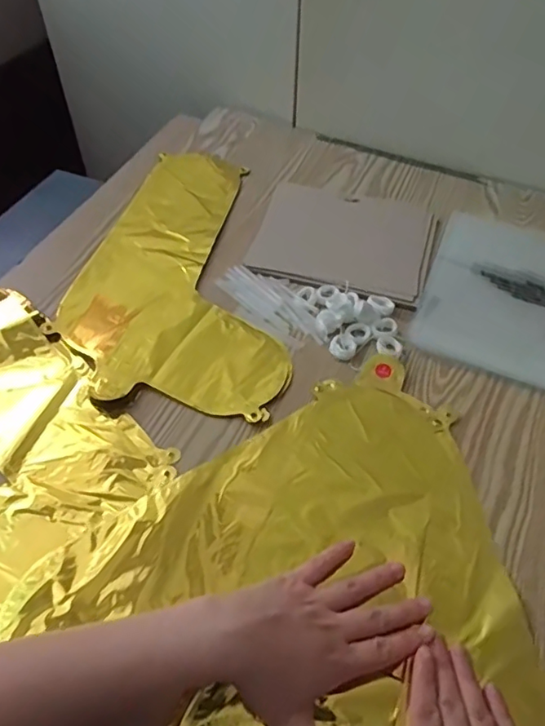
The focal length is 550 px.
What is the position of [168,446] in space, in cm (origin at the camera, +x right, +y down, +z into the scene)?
(-9.1, 7.3, 47.8)

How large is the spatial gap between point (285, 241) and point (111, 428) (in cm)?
30.8

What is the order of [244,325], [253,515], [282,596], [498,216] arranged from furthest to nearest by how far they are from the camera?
1. [498,216]
2. [244,325]
3. [253,515]
4. [282,596]

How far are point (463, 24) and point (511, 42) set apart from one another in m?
0.06

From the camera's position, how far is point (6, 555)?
41.4 centimetres

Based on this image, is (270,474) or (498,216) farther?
(498,216)

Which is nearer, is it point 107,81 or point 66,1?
point 66,1

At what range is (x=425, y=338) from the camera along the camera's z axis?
0.56 meters

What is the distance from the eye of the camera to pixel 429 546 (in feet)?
1.39

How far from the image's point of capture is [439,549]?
423 mm

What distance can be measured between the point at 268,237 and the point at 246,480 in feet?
1.05

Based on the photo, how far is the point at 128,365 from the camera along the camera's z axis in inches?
20.69

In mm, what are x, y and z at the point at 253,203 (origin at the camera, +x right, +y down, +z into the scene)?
(-25, -206, 708)

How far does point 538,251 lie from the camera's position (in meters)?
0.65

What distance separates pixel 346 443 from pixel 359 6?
0.56 meters

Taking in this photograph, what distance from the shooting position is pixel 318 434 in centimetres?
48.6

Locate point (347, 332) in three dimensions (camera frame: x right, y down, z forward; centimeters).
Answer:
(7.7, -3.1, 55.8)

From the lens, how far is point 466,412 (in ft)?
1.67

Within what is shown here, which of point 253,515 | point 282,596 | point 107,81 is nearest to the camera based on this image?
point 282,596

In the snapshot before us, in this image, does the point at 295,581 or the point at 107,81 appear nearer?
the point at 295,581

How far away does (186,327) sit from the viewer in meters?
0.57

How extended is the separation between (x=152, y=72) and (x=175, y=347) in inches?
36.34

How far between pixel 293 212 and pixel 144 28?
74.9cm
